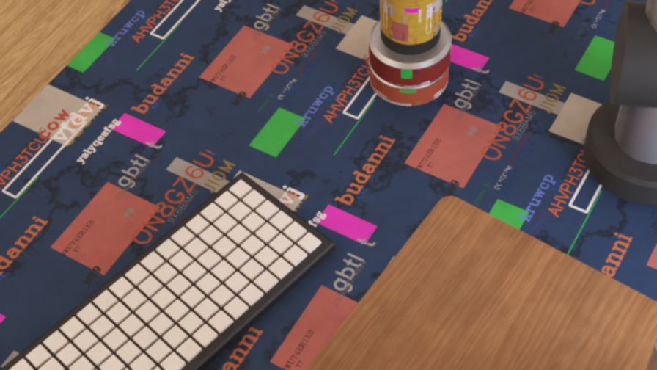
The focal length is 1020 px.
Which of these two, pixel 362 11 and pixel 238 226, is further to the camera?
pixel 362 11

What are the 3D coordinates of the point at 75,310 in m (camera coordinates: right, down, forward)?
(-0.231, 0.115, 0.930)

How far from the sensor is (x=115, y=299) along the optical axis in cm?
93.2

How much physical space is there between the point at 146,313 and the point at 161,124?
0.241 meters

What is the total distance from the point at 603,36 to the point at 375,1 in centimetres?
26.0

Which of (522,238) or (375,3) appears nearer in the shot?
(522,238)

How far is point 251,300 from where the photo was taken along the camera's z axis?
0.924m

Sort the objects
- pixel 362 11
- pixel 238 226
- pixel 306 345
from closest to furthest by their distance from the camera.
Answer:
pixel 306 345 < pixel 238 226 < pixel 362 11

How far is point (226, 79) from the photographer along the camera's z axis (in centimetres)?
111.3

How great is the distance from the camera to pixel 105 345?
907 millimetres

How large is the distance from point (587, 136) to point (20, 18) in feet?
5.653

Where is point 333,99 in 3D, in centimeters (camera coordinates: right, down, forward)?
(0.6, -9.2, 108.8)

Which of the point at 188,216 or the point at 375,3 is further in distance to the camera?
the point at 375,3

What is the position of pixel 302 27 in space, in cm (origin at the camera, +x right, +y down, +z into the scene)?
(-3.0, -17.9, 115.6)

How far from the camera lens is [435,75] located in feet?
3.404

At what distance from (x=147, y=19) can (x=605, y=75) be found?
0.520m

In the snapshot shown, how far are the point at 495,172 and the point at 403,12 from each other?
185 millimetres

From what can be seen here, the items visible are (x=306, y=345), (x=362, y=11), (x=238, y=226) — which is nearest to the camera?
(x=306, y=345)

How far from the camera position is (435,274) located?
95.0 cm

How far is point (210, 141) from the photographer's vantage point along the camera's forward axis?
3.483 feet

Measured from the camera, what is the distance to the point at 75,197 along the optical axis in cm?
102.7

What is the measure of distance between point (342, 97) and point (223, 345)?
32.0 cm

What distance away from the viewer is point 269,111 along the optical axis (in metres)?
1.083
